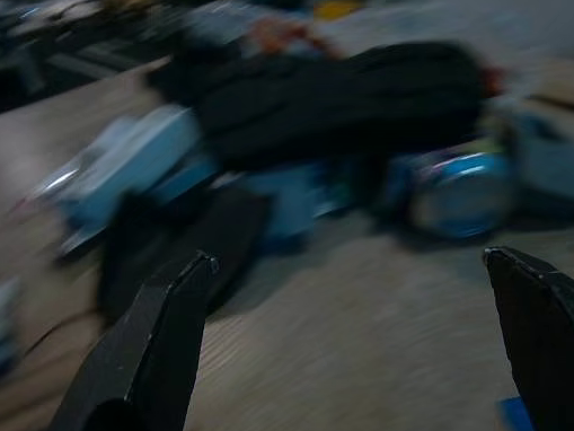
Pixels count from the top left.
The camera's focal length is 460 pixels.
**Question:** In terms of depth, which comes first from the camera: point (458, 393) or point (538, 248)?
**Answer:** point (458, 393)

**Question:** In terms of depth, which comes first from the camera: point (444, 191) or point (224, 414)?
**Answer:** point (224, 414)

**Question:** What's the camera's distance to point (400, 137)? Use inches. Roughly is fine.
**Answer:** 11

